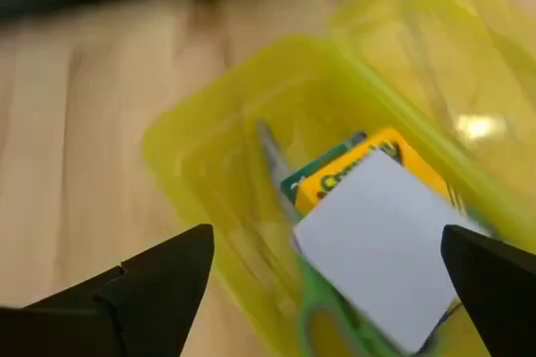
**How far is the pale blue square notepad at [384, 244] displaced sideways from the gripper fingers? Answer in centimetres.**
3.1 cm right

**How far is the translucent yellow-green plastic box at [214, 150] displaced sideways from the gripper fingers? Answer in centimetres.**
7.2 cm left

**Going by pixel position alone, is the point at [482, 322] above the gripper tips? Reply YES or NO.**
NO

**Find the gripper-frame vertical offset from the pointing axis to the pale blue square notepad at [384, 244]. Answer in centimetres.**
2.9 cm down

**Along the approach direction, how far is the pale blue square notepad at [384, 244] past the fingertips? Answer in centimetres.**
4.3 cm

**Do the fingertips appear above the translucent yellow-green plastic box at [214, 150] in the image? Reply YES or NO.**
NO

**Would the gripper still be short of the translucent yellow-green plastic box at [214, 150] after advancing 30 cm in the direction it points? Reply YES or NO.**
NO

